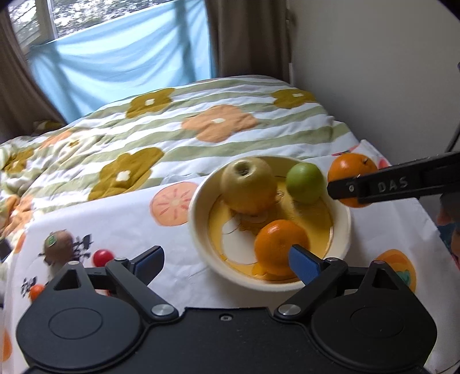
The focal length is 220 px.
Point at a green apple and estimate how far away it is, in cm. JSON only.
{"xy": [304, 178], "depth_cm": 25.8}
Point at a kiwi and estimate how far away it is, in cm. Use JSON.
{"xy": [58, 246], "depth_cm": 23.7}
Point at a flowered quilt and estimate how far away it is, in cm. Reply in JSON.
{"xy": [144, 140], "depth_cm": 75.3}
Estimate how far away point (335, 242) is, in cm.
22.9
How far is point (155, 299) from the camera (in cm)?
6.7
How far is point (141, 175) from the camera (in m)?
0.655
